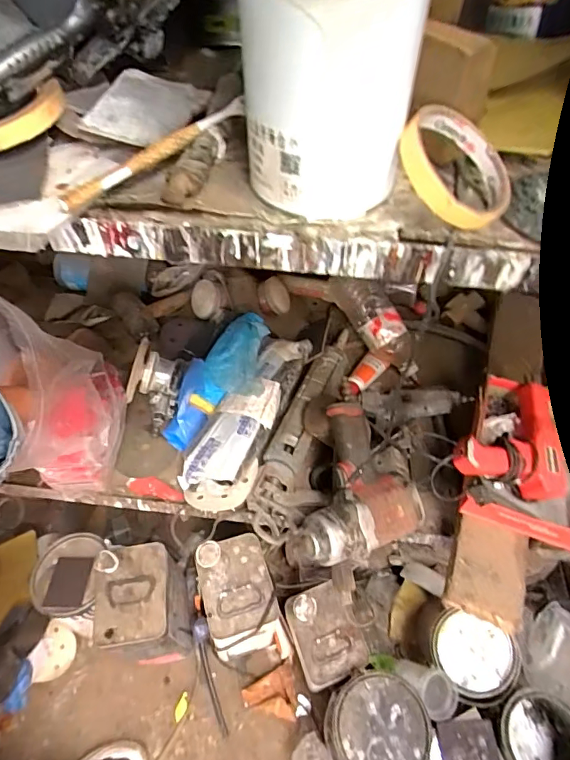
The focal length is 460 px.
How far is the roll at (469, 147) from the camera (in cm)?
31.3
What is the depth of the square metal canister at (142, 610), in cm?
93.4
